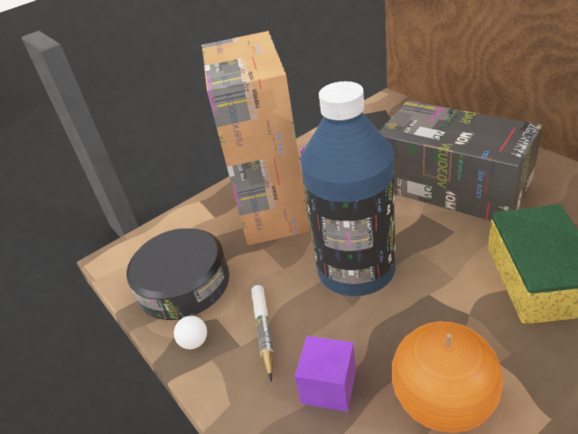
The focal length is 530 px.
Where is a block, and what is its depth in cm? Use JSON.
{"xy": [326, 372], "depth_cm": 35.4}
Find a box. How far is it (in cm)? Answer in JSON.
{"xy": [256, 135], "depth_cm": 43.7}
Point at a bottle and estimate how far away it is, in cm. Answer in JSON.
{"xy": [349, 195], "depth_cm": 37.6}
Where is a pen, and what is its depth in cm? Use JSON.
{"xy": [263, 328], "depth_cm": 41.9}
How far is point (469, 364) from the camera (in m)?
0.314
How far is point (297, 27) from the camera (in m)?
2.909
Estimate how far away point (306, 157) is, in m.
0.387
